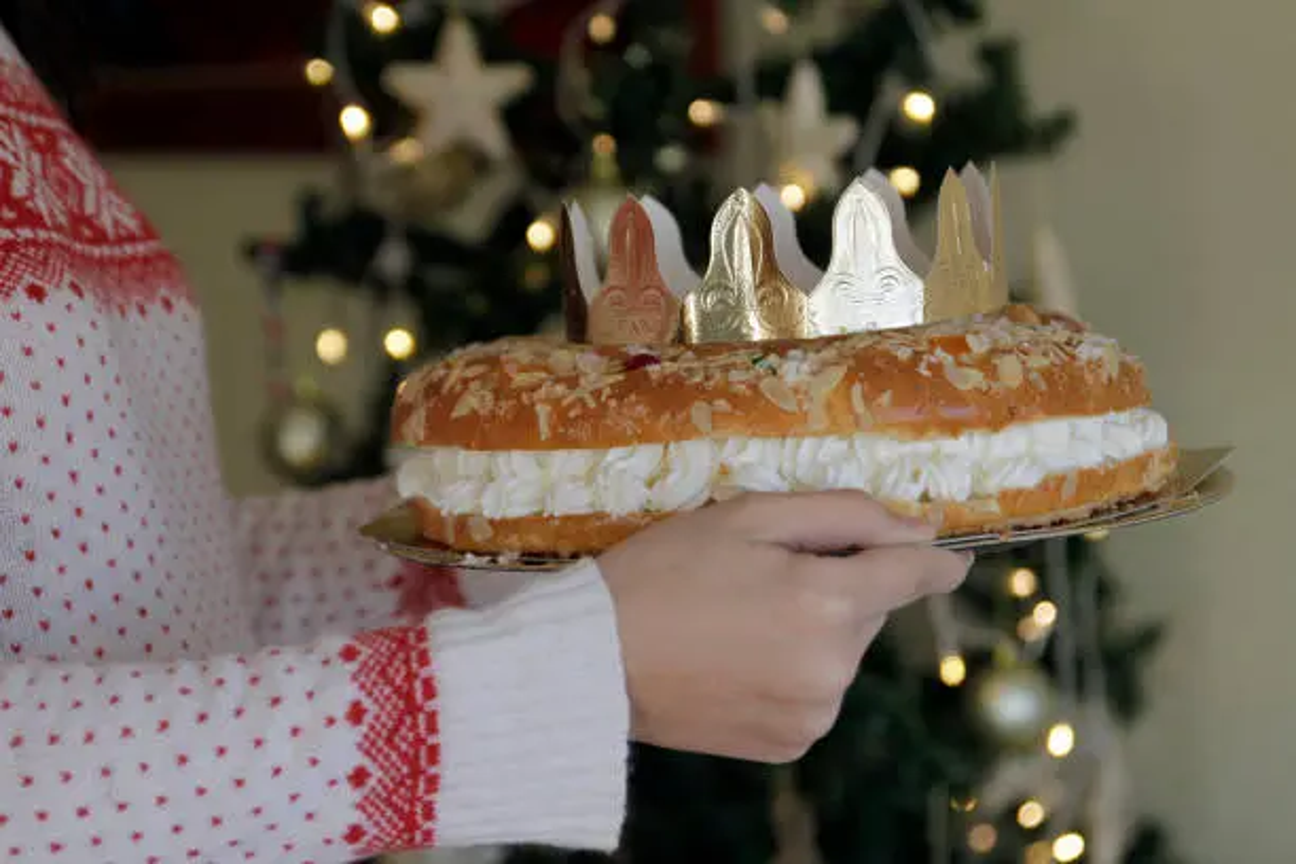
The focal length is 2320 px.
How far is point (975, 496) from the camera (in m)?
0.829
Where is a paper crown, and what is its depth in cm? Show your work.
Position in the image: (782, 272)
Endpoints: (566, 289), (1002, 246)
Size in pixels = sqrt((1002 - 566)**2 + (289 - 246)**2) = 438 px
Actual size ~ 16.2 cm
Depth = focal length * actual size / size in pixels = 2320 * 16.2 / 438 = 85.8 cm
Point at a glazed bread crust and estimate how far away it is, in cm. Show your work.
Position in the image: (951, 517)
Endpoints: (424, 536), (1167, 479)
Size in pixels = sqrt((1167 - 424)**2 + (536 - 479)**2) = 745 px
Actual size ~ 27.3 cm
Depth = focal length * actual size / size in pixels = 2320 * 27.3 / 745 = 85.0 cm
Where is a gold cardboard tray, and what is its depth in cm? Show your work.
Position in the image: (1167, 505)
Endpoints: (367, 536), (1231, 486)
Size in pixels = sqrt((1231 - 367)**2 + (536 - 486)**2) = 865 px
Actual size ~ 32.9 cm
Depth = focal length * actual size / size in pixels = 2320 * 32.9 / 865 = 88.2 cm
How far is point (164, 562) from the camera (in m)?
0.847
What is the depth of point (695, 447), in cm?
82.8
